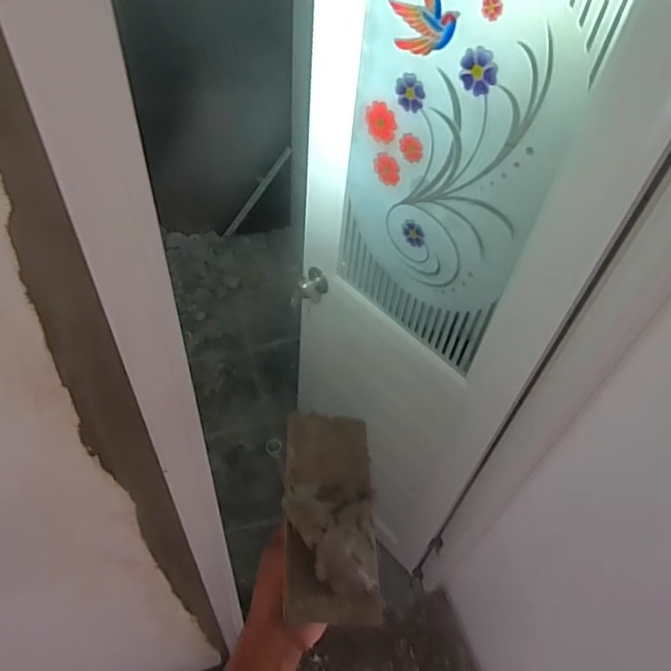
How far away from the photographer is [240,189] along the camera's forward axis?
261.7cm

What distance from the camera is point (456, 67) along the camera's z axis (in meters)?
0.760

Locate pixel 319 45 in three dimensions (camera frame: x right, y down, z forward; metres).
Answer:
(-0.028, -0.510, 0.930)

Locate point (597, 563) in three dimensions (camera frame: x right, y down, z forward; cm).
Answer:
(48.0, 41.8, 96.7)

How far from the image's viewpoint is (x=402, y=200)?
3.186 feet

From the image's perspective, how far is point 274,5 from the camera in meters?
2.165

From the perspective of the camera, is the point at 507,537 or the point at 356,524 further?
the point at 507,537

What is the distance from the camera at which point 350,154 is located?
1.023 m

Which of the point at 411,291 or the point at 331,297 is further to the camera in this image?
the point at 331,297

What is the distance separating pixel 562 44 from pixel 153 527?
2.711 feet

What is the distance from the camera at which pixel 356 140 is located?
989 millimetres

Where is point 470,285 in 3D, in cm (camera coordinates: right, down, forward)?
(24.2, -8.9, 95.1)

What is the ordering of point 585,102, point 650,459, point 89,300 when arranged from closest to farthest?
1. point 89,300
2. point 585,102
3. point 650,459

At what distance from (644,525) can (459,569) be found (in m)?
0.777

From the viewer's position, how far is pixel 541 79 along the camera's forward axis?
0.682 m

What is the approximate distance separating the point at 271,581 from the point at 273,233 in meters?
2.412

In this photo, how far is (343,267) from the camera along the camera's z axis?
1.199 metres

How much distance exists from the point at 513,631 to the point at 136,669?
1.029 metres

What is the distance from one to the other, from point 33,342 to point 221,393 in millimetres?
1845

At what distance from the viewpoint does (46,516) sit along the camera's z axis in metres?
1.328

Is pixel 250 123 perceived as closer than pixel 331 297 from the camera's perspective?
No

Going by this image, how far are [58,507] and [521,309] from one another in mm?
1218

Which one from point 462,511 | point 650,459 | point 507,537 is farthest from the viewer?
point 462,511
